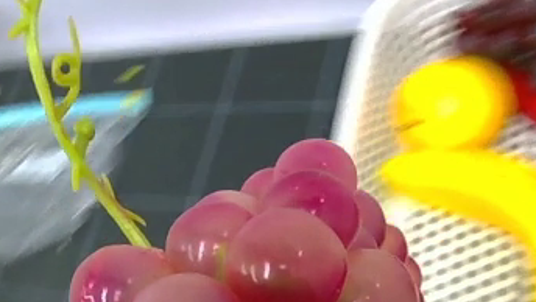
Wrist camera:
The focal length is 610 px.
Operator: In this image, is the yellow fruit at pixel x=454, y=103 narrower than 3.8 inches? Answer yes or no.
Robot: Yes
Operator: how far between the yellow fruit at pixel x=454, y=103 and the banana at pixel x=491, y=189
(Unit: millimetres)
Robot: 71 millimetres
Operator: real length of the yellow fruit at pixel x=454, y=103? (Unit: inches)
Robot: I'd put the yellow fruit at pixel x=454, y=103 at 3.5 inches.
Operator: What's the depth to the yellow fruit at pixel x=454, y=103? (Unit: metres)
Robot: Roughly 0.423 metres from the viewpoint.
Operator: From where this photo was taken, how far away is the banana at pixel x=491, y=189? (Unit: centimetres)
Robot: Somewhere near 39.2 centimetres.
